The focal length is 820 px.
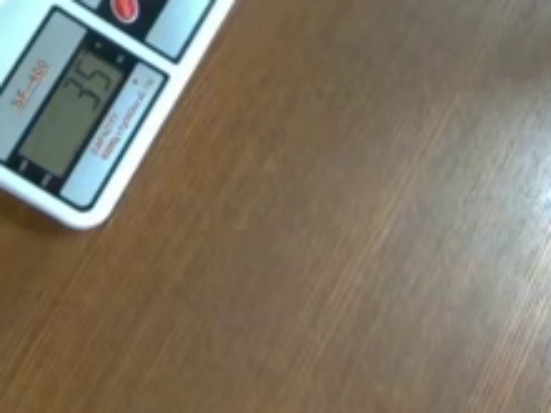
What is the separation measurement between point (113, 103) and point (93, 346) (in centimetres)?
9.8

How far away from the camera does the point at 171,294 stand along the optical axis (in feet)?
1.09

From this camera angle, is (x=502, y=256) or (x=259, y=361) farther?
(x=502, y=256)

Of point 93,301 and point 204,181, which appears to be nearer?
point 93,301

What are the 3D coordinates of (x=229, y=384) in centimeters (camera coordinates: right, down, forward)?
(-2.0, 7.2, 33.0)

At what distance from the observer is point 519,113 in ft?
1.26

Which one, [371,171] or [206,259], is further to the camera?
[371,171]

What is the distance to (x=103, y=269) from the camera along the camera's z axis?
1.073 feet

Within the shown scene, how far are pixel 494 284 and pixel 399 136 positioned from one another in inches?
2.93

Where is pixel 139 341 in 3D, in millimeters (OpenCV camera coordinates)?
(-55, 55, 324)

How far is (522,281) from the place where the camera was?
1.209 feet

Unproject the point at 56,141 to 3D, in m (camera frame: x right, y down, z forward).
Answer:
(-0.087, -0.026, 0.314)

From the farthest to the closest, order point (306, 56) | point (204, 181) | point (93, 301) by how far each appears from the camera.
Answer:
1. point (306, 56)
2. point (204, 181)
3. point (93, 301)

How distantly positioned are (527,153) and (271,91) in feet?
0.38

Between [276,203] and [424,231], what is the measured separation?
6.5cm

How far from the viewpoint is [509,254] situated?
0.37 meters

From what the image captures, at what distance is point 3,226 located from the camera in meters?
0.32

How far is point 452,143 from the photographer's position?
1.229 ft

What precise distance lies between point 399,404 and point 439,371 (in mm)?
22

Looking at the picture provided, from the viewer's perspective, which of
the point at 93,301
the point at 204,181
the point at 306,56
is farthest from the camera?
the point at 306,56

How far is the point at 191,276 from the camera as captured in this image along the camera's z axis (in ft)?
1.10

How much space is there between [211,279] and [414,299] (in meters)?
0.09

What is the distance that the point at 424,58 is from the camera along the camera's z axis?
380mm
